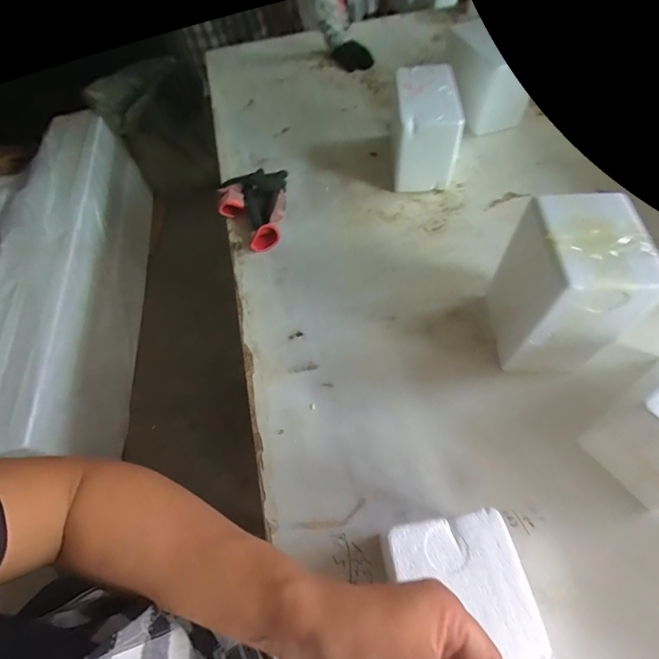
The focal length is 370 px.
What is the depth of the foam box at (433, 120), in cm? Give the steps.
Opposite edges: (428, 63), (428, 192)
True size ≈ 26.2 cm
Size in pixels = 192 − 63 = 129 px
Distance = focal length × true size / size in pixels = 370 × 26.2 / 129 = 75.1 cm
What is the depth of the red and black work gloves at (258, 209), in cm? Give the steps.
Opposite edges: (261, 168), (261, 252)
True size ≈ 16.7 cm
Size in pixels = 252 − 168 = 84 px
Distance = focal length × true size / size in pixels = 370 × 16.7 / 84 = 73.6 cm
